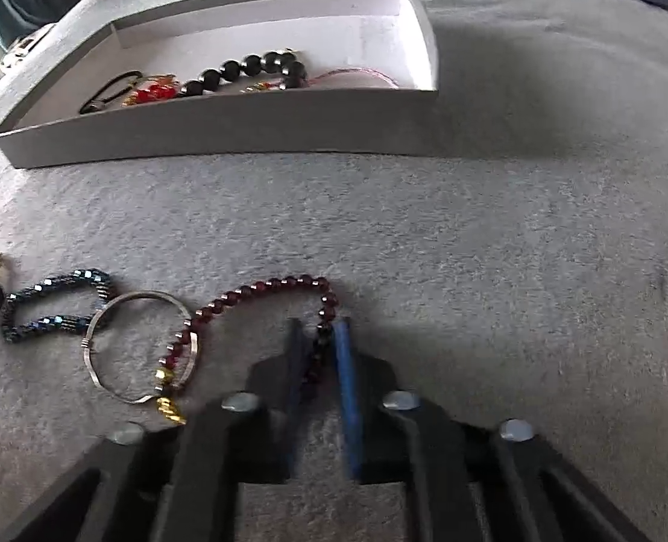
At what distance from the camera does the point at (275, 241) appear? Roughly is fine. About 148 mm
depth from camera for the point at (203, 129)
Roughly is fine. About 162 mm
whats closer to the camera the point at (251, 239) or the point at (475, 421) The point at (475, 421)
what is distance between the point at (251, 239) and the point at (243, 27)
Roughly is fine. About 240 mm
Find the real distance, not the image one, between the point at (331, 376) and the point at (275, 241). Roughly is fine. About 60 mm
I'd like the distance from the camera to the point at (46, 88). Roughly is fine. About 210 mm
